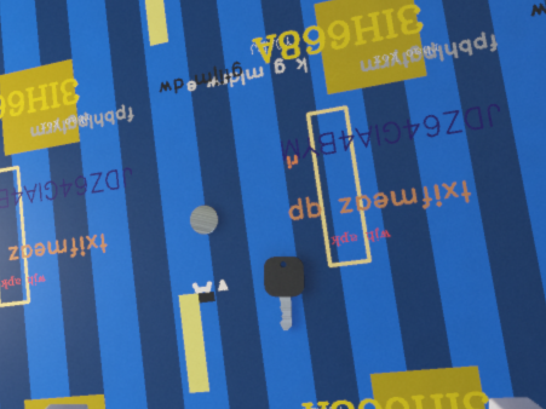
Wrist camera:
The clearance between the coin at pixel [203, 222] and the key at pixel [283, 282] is 4.1 centimeters.
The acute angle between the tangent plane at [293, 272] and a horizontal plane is 0 deg.
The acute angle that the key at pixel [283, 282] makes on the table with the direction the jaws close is 89 deg.
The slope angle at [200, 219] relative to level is 0 deg.
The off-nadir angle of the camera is 10 deg.
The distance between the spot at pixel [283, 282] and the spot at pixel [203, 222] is 6.7 centimeters.
